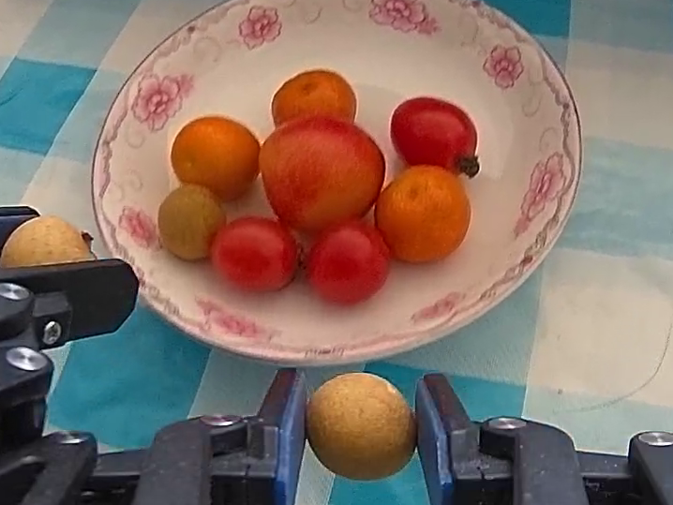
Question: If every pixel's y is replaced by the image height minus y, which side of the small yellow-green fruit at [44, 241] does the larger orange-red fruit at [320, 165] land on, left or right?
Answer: right

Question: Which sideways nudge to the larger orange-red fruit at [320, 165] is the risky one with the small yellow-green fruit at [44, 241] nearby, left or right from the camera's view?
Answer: left

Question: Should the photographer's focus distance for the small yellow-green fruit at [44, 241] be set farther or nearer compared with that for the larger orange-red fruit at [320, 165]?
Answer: nearer

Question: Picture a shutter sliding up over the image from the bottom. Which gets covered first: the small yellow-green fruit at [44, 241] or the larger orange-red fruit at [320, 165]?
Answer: the small yellow-green fruit

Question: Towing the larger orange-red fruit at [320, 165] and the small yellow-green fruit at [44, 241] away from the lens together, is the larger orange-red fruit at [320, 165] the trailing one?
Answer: no

